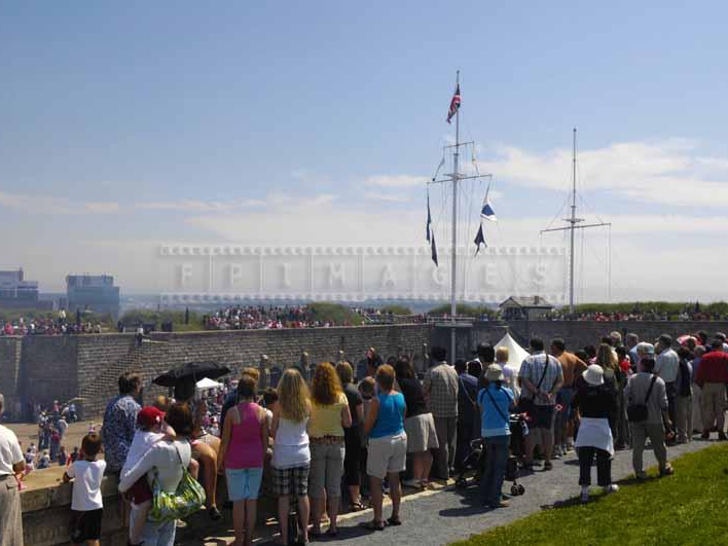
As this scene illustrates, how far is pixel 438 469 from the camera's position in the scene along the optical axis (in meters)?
9.33

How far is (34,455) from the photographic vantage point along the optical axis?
21.2 meters

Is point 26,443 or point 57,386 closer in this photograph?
point 26,443

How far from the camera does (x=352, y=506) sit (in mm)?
8062

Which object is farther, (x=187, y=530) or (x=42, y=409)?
(x=42, y=409)

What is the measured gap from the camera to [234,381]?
32.4 m

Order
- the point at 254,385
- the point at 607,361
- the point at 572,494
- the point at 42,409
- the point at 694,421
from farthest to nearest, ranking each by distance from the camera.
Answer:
1. the point at 42,409
2. the point at 694,421
3. the point at 607,361
4. the point at 572,494
5. the point at 254,385

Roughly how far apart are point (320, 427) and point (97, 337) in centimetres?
2746

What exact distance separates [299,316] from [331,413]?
41446 millimetres

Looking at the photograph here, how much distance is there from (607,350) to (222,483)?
18.9ft

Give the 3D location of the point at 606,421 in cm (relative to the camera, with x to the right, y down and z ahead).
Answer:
(272, 166, 814)

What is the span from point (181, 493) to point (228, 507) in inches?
63.5

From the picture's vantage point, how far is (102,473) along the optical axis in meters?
5.78

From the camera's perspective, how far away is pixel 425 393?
350 inches

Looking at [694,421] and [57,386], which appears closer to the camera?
[694,421]

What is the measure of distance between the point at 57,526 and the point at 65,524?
0.21 feet

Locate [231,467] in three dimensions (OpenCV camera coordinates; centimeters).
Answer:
(-117, 172, 642)

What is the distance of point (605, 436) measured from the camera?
8.07 metres

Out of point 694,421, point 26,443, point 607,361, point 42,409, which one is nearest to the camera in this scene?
point 607,361

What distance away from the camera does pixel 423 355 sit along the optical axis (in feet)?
160

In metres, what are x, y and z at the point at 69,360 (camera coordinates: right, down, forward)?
(-12.79, 3.80, 31.47)

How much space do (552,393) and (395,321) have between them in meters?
44.6

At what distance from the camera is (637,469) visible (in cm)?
896
